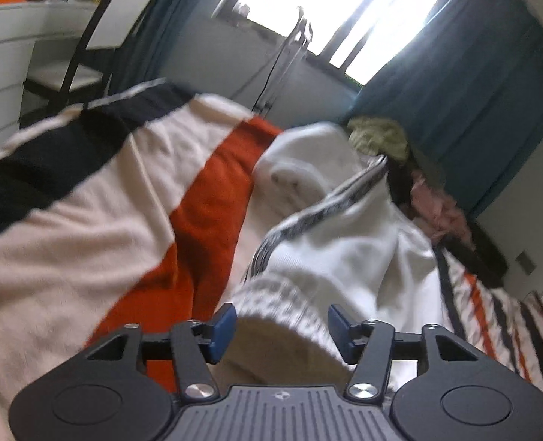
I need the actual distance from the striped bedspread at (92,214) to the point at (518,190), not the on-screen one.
256cm
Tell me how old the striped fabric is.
I can't tell the fabric's age from the photo.
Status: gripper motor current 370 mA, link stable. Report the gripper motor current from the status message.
The gripper motor current is 370 mA.
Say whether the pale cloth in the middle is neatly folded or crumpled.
The pale cloth is crumpled.
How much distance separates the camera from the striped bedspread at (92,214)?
23cm
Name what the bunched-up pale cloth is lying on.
The wide-striped fabric
